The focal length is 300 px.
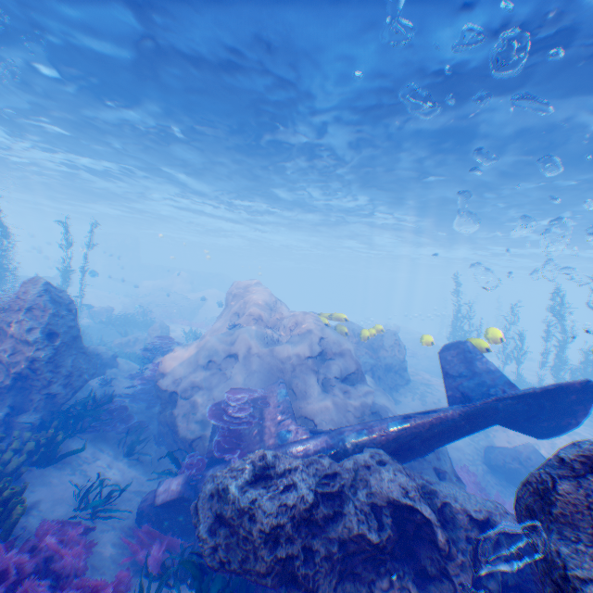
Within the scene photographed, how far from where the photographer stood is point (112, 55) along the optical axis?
10320 millimetres

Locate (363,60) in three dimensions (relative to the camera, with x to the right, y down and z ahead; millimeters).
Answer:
(2096, -7357, 9250)

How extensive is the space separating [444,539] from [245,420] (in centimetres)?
525

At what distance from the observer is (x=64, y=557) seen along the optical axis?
4.96 m

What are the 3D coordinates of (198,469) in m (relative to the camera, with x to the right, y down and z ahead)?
(-2.48, 4.38, 7.51)

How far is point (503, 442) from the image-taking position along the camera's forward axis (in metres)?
13.2

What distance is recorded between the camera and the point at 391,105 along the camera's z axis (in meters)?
11.2

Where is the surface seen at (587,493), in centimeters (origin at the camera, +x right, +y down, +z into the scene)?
(246, 166, 250)

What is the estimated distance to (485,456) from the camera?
1238 cm

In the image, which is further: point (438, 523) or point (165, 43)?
point (165, 43)

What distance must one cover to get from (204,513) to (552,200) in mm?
24021

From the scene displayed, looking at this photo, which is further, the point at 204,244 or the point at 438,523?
the point at 204,244

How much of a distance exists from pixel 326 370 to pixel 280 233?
106 feet

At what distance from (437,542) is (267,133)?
1570 centimetres

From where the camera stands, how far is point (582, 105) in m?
10.0

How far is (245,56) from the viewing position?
9680 mm

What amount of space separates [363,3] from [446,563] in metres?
11.6

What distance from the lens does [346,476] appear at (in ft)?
15.8

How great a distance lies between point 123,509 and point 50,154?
24255 millimetres

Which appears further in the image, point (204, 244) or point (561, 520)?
point (204, 244)

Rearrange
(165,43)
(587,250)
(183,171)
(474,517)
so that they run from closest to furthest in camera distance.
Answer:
(474,517) < (165,43) < (183,171) < (587,250)

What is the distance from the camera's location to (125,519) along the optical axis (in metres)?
7.18

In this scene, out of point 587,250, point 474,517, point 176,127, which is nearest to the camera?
point 474,517
